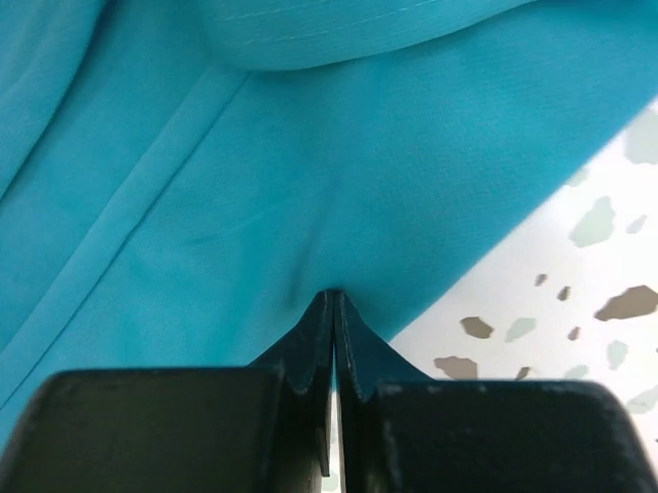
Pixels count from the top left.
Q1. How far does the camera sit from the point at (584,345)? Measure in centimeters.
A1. 16.3 cm

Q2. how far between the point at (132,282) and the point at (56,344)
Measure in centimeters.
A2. 4.4 cm

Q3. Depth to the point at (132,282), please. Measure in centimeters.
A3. 14.8 cm

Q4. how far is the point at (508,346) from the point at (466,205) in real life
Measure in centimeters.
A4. 6.8 cm

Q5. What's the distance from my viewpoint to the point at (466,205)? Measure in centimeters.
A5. 13.2 cm

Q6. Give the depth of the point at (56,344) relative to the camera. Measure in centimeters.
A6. 15.7 cm

